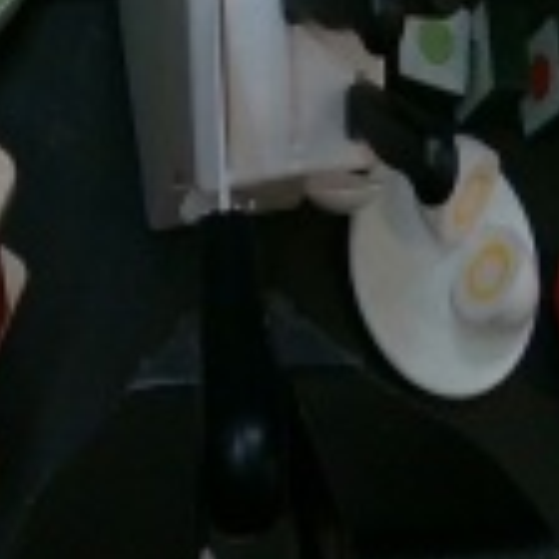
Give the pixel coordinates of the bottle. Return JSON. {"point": null}
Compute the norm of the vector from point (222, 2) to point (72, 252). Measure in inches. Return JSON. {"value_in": 5.1}
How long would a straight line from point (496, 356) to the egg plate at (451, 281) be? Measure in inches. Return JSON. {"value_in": 1.3}
